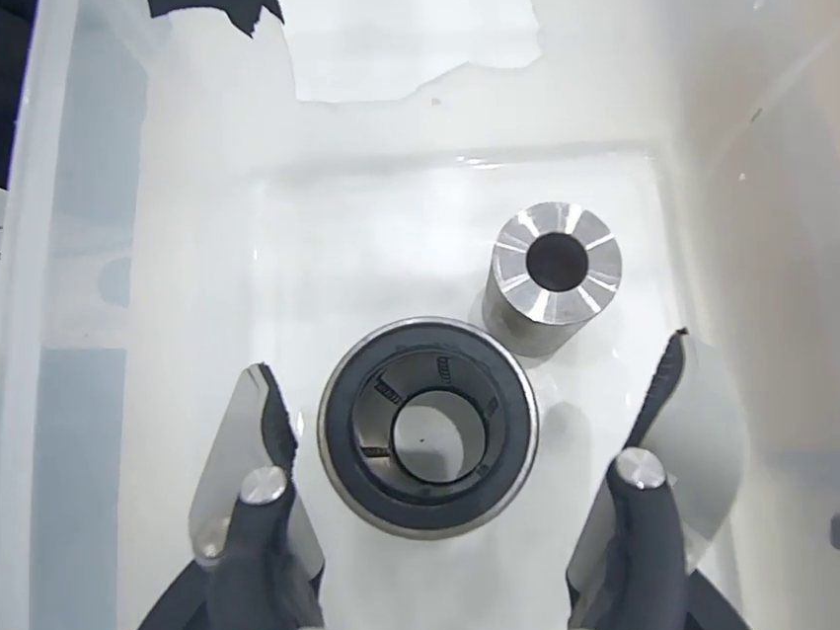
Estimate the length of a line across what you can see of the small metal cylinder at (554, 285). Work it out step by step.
Actual span ≈ 3.6 cm
Edge pixels: (500, 231), (588, 319)
Span in pixels = √((588 − 500)² + (319 − 231)²) = 124 px
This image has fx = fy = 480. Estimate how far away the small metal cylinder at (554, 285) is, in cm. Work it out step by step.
Depth = focal length × actual span ÷ span in pixels = 480 × 3.6 ÷ 124 = 13.9 cm
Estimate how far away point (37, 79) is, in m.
0.094
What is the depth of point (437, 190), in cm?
19.2
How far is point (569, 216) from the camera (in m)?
0.137
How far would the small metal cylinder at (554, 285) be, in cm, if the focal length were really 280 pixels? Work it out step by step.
Depth = focal length × actual span ÷ span in pixels = 280 × 3.6 ÷ 124 = 8.1 cm
